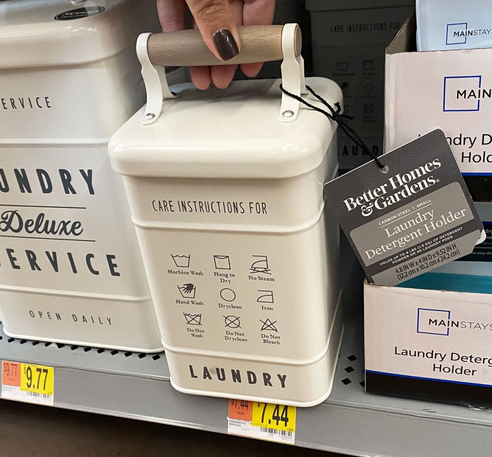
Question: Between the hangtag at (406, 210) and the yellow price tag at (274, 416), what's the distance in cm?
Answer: Looks like 17cm.

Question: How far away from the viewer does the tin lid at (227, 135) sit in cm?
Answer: Looks like 46cm.

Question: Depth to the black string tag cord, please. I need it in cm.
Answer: The black string tag cord sits about 48cm away.

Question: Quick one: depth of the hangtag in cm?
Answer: Depth: 47cm.

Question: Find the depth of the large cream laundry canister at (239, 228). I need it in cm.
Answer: That's 47cm.

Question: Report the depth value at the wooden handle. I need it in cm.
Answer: It's 48cm away.

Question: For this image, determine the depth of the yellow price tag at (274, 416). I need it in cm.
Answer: Somewhere near 54cm.

